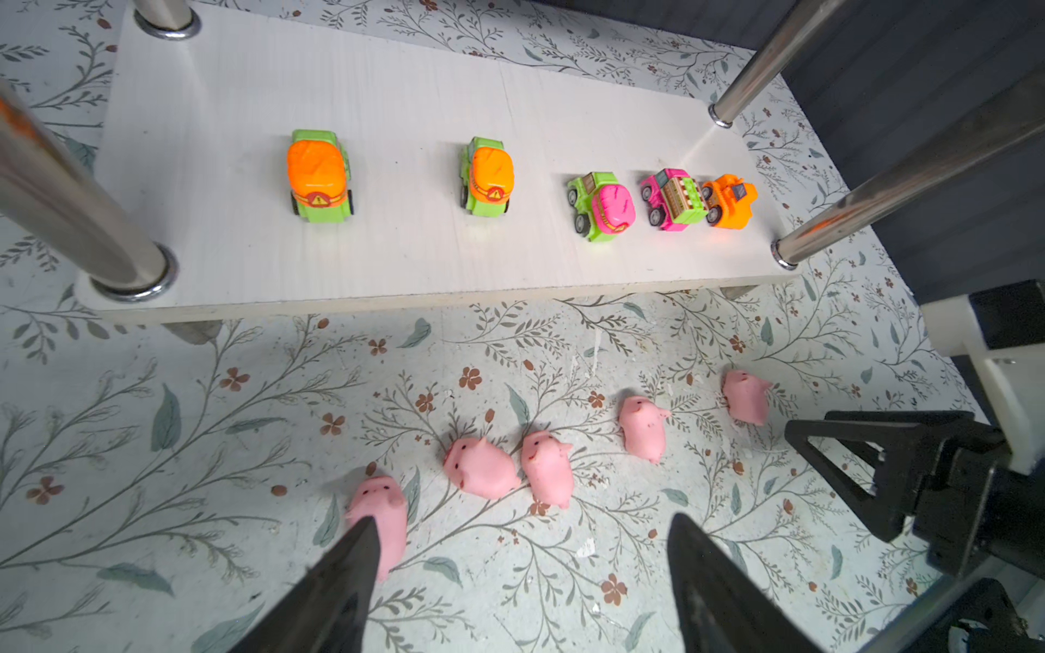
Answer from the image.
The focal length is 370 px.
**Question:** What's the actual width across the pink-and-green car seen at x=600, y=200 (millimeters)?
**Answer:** About 38 millimeters across.

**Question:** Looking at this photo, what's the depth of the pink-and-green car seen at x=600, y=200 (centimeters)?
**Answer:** The depth is 24.4 centimeters.

